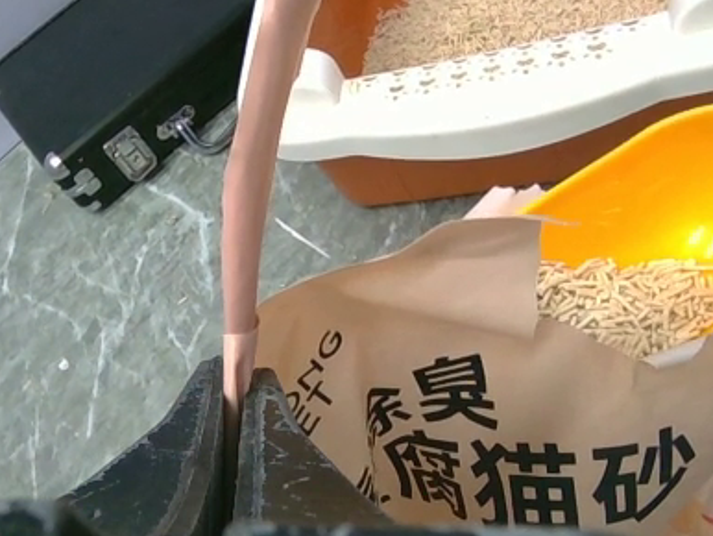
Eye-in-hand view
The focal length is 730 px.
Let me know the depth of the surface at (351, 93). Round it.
Approximately 39cm.
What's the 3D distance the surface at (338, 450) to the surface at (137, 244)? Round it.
Approximately 42cm.
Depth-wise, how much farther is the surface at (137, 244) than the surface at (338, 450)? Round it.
Approximately 38cm.
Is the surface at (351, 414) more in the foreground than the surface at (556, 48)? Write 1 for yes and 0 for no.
1
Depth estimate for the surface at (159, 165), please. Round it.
Approximately 59cm.
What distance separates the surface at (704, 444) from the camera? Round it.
Approximately 19cm.
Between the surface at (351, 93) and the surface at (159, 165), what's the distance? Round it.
Approximately 25cm.
